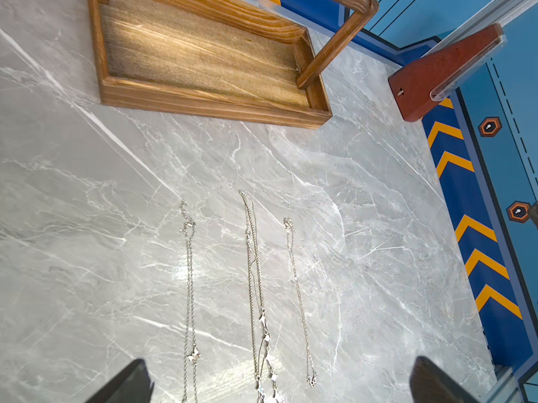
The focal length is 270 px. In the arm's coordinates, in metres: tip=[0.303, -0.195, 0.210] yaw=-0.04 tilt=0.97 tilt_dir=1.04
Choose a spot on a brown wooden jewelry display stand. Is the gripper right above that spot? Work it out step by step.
Brown wooden jewelry display stand: pixel (198, 54)
Spot straight below the gripper: (162, 342)
Gap right in the image ≈ -0.003 m
Gap up in the image ≈ 0.322 m
Image right, in the arm's axes = (cos(yaw), sin(yaw)) = (cos(-0.04), sin(-0.04)) = (0.999, -0.040)
Image up, in the arm's axes = (-sin(yaw), cos(yaw)) = (0.040, 0.999)
Move = gap right * image right + gap up * image up = -0.003 * (0.999, -0.040) + 0.322 * (0.040, 0.999) = (0.010, 0.322) m
Goal = tip + move = (0.303, -0.195) + (0.010, 0.322) = (0.313, 0.127) m
Length of the move = sqrt(0.010^2 + 0.322^2) = 0.322 m
Lined up (within 0.02 m)? 0.322 >= 0.02, so no
